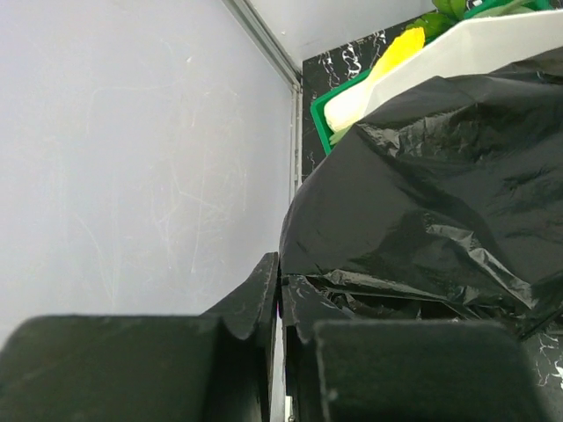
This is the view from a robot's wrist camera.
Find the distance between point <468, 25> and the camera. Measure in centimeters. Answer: 28.3cm.
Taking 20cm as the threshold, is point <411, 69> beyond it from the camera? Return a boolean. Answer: True
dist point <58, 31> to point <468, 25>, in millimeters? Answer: 380mm.
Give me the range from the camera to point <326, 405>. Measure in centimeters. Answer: 3.0cm.
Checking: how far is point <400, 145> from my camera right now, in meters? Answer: 0.181m.
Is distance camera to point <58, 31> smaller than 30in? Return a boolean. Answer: True
